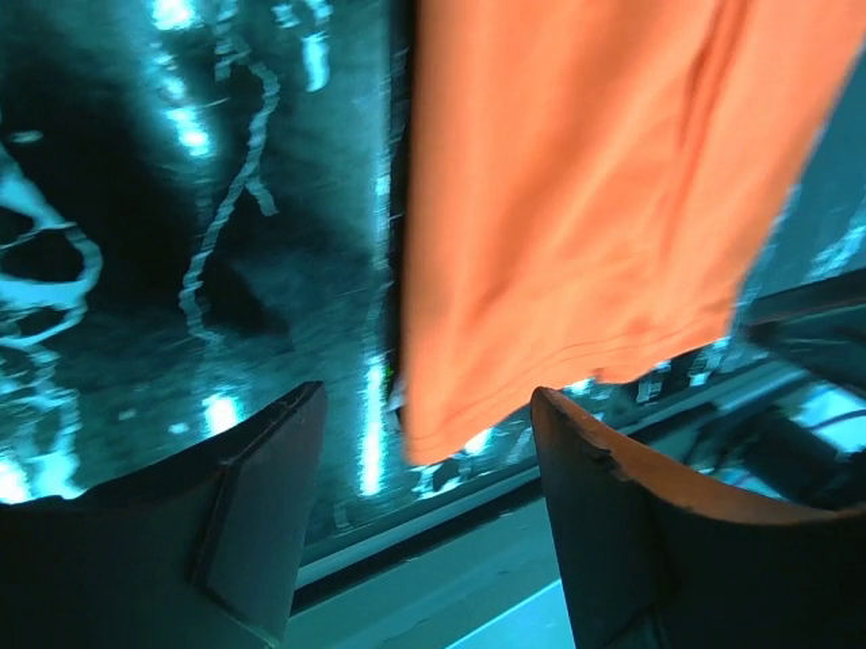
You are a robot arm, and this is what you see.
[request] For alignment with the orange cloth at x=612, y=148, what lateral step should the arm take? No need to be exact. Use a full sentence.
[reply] The left/right gap between the gripper fingers and the orange cloth measures 59 millimetres right.
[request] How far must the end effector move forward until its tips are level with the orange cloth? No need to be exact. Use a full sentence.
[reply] The approach depth from the fingertips to the orange cloth is about 74 millimetres.
